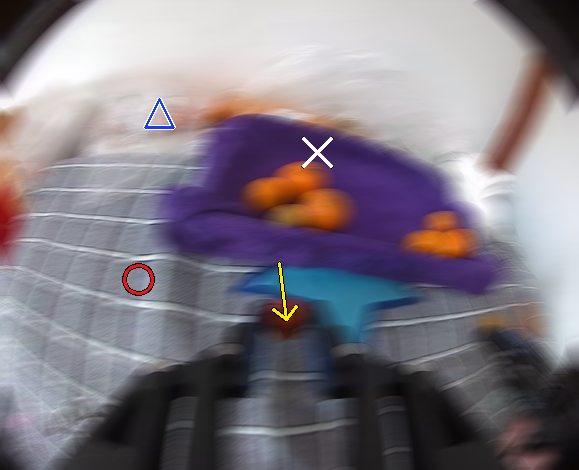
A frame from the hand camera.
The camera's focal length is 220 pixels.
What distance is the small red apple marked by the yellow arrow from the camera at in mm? 107 mm
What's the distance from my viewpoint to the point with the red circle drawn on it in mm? 144 mm
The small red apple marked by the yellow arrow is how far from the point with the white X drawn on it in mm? 257 mm
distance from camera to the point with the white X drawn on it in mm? 291 mm
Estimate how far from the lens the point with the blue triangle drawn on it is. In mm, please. 216 mm
